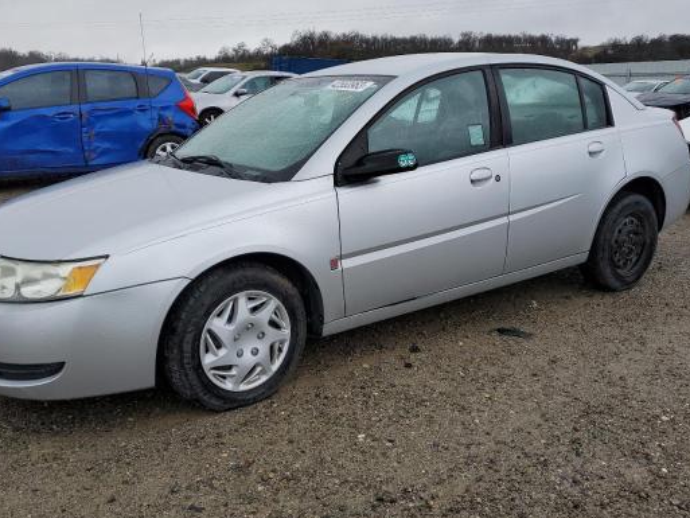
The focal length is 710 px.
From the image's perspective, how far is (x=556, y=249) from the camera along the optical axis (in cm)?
432

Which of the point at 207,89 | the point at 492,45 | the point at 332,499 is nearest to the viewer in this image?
the point at 332,499

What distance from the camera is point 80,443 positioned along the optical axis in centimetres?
306

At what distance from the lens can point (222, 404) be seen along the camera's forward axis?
10.6 feet

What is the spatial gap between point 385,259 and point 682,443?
1.52 m

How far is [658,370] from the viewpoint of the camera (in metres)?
3.69

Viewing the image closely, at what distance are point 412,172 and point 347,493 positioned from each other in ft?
5.40

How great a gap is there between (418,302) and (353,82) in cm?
127

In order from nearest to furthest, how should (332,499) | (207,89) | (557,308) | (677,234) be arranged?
(332,499), (557,308), (677,234), (207,89)

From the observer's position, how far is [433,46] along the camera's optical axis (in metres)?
39.1

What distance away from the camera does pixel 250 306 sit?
3.19m

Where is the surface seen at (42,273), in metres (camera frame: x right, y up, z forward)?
(-1.24, -0.06, 2.88)

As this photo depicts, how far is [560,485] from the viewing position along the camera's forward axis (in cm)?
273

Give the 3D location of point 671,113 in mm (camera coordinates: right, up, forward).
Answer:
(2324, 1034, 5063)

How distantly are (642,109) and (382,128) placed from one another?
221 centimetres

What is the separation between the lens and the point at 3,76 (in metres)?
8.21

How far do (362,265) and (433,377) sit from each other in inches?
27.1

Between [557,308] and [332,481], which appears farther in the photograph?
[557,308]

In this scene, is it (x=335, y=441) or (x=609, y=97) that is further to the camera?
(x=609, y=97)

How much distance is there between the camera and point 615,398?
11.1ft

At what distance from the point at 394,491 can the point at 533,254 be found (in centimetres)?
198

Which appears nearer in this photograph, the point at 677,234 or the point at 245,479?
the point at 245,479

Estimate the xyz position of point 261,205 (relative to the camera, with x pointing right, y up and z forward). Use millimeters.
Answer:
(-379, 244, 3209)
